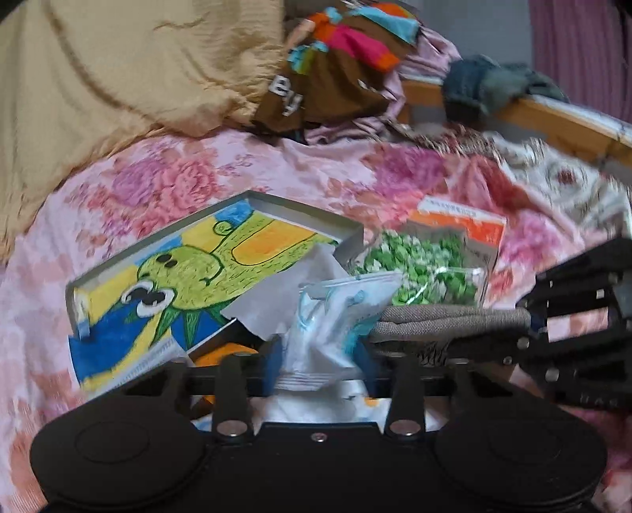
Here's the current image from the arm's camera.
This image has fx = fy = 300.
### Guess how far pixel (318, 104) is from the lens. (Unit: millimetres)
585 millimeters

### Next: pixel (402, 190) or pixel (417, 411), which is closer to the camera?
pixel (417, 411)

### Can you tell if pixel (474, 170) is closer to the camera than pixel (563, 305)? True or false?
false

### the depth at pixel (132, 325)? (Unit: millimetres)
293 millimeters

